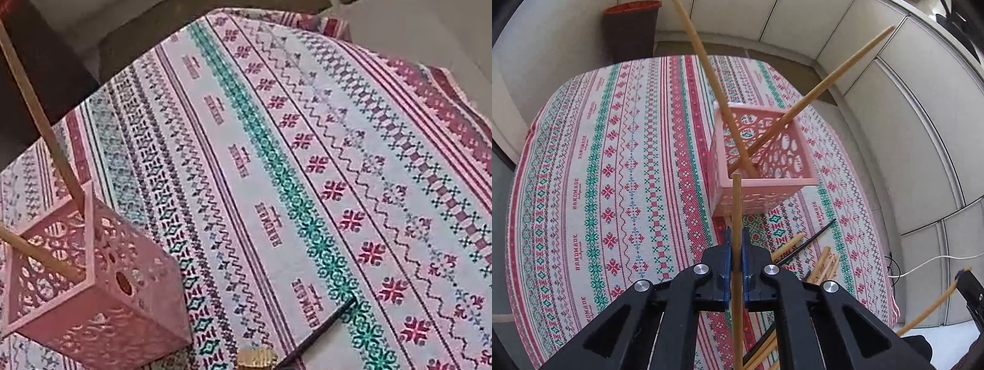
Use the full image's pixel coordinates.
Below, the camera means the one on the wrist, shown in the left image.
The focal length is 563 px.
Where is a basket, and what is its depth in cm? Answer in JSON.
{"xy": [101, 298], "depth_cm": 29.9}
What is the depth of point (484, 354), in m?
0.270
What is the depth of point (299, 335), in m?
0.330
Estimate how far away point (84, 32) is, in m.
1.216
